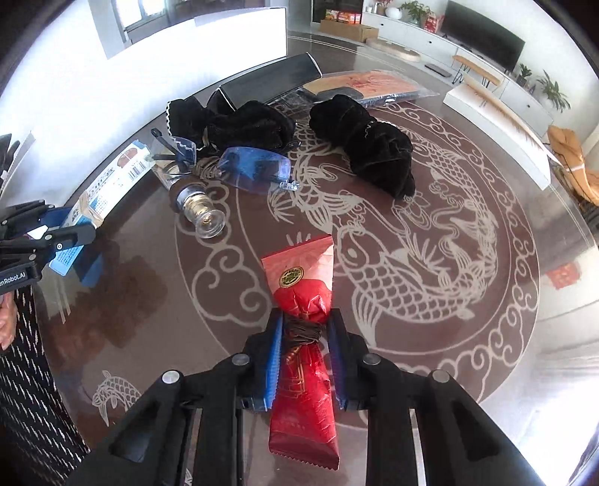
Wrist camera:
> Which is nearer to us in this shot, the point at column 198, row 209 or the plastic-wrapped flat pack at column 370, row 84?
the point at column 198, row 209
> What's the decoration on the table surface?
Pale scaly creature and swirls inside a circular border
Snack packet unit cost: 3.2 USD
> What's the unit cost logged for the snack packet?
The logged unit cost is 3.2 USD.
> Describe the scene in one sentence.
A black gripper holds a red packet over a dark round table with glasses, black fabric items and packaging on it, with a TV and white cabinet in the background.
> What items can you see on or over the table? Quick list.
Red packet, glasses, black fabric items, blue-and-white packaging, plastic-wrapped flat pack
